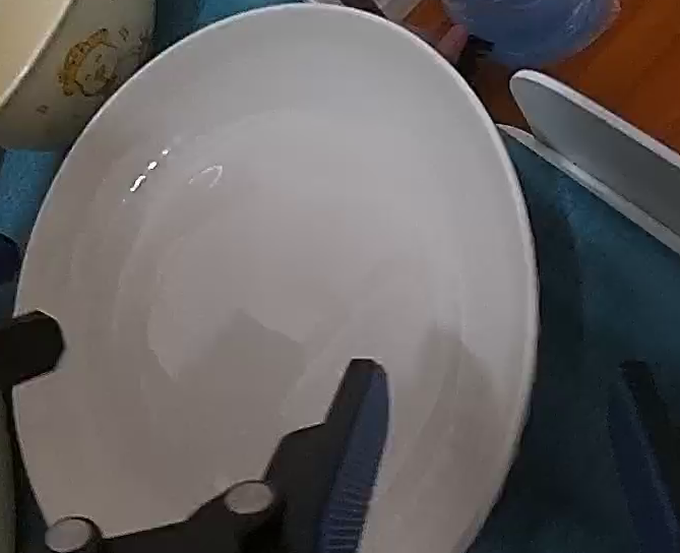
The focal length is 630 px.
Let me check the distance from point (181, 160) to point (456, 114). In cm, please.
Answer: Approx. 10.5 cm.
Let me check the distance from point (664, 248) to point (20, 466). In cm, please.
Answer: Approx. 25.7 cm.
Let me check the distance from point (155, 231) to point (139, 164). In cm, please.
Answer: Approx. 2.4 cm.
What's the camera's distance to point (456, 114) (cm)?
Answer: Approx. 13.4 cm.
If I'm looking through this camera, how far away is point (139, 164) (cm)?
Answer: Approx. 20.7 cm.
